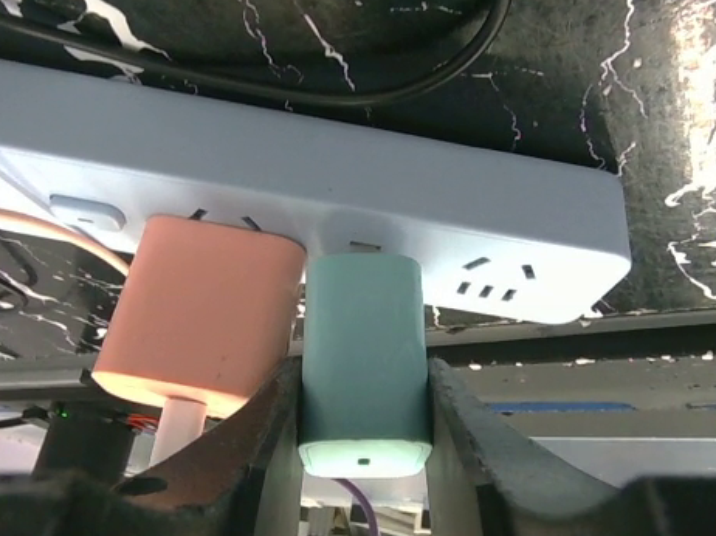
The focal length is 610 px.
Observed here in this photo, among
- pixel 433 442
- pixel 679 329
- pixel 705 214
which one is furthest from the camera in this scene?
pixel 679 329

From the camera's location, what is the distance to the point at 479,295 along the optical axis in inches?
6.62

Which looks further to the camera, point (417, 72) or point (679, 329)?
point (679, 329)

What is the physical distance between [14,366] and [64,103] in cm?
34.0

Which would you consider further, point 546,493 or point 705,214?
point 705,214

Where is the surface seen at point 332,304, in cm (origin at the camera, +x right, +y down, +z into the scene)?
(-0.5, 0.8, 12.9)

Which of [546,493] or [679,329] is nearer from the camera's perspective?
[546,493]

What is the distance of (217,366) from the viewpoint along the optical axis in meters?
0.138

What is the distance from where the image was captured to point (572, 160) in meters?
0.150

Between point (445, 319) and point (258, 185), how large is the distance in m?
0.131

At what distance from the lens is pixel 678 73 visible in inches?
4.97

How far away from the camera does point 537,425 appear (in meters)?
0.356

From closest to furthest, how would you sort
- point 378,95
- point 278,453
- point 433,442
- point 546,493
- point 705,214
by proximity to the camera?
point 546,493 → point 278,453 → point 433,442 → point 378,95 → point 705,214

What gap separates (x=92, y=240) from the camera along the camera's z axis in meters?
0.172

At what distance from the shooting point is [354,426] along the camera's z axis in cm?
11.6

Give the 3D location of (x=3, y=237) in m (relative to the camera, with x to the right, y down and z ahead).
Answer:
(-0.140, -0.012, 0.242)

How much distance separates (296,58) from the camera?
0.454 feet

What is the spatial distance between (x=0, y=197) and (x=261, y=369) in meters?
0.083

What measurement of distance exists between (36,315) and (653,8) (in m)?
0.311

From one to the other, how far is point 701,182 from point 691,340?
0.380 ft

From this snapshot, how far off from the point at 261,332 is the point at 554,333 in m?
0.165

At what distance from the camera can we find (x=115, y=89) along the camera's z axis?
0.149m

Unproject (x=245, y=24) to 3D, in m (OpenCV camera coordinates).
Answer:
(-0.024, -0.052, 0.132)
